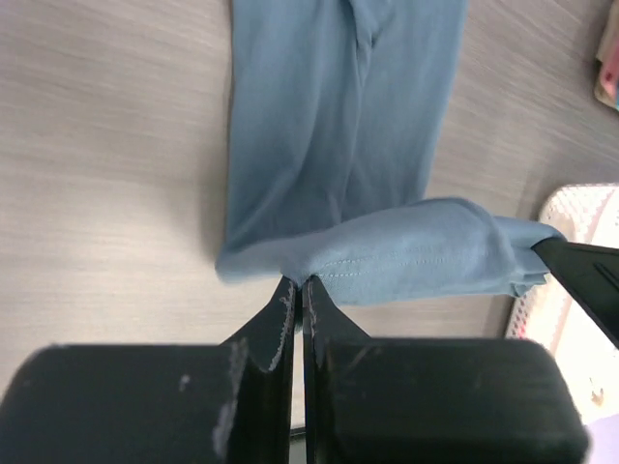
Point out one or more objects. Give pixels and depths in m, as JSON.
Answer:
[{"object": "slate-blue t-shirt", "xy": [319, 145], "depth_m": 0.320}]

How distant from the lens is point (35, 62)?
218 millimetres

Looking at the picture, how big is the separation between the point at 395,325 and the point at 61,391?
421 mm

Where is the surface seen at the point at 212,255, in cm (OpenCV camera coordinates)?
(-7.8, 1.7, 30.1)

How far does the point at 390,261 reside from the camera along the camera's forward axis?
18.6cm

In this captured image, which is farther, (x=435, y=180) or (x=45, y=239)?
(x=435, y=180)

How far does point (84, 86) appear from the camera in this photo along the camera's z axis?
0.232 meters

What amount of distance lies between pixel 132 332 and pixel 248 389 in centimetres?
28.4

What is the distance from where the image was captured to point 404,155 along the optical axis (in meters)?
0.366

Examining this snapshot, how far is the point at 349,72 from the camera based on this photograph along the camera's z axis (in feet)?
1.038

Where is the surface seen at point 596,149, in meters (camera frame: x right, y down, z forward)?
(0.413, -0.122, 0.542)

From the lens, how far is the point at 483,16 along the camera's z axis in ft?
1.231

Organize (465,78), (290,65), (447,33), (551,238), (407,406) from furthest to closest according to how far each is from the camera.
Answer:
(465,78) > (447,33) > (290,65) > (551,238) > (407,406)

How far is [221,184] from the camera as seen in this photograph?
11.41 inches

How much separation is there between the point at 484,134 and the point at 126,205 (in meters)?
0.368

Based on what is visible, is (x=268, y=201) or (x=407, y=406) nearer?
(x=407, y=406)

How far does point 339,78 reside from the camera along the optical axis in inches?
12.40

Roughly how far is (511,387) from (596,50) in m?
0.621
